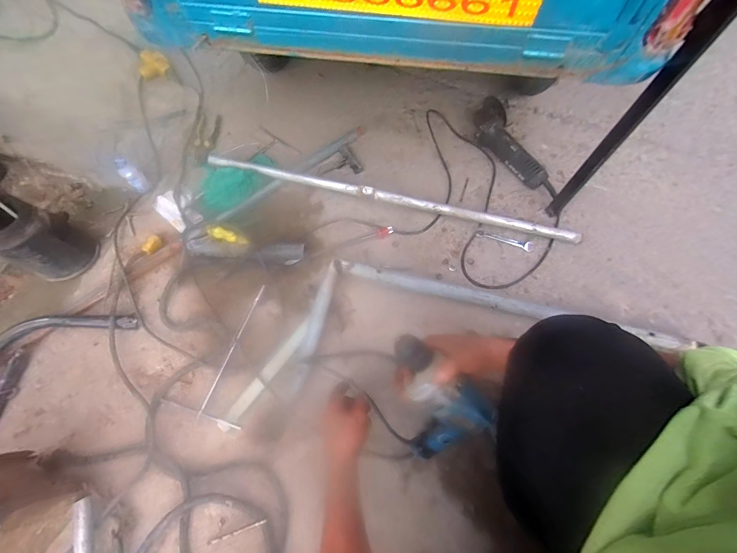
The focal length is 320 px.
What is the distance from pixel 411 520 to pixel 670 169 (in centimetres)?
114.9

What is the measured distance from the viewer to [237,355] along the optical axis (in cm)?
69.5

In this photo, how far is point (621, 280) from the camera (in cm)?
79.1

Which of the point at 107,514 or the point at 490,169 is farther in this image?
the point at 490,169

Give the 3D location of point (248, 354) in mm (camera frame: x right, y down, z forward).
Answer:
(-258, 169, 695)

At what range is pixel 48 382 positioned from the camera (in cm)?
67.8

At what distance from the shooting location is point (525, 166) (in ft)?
2.818

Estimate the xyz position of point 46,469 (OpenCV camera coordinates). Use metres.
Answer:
(-0.584, 0.349, 0.585)

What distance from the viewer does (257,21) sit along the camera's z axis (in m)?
0.509

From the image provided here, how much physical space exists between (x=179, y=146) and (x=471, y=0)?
2.718 feet

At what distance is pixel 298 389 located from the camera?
66.0 centimetres

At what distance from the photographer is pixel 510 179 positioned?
2.926 feet

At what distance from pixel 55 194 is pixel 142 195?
24.1 cm

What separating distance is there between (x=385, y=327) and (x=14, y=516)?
2.173ft

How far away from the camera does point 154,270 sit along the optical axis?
76.6 centimetres

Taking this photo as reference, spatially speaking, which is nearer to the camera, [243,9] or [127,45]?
[243,9]

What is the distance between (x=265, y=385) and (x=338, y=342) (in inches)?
6.86

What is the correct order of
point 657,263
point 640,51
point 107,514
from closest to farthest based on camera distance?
point 640,51 → point 107,514 → point 657,263

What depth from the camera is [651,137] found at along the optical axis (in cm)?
97.4

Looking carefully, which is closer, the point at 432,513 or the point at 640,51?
the point at 640,51

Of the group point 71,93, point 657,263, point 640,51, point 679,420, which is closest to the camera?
point 679,420

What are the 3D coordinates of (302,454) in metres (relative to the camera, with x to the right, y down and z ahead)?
(-0.126, 0.344, 0.622)

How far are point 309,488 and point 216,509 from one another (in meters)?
0.166
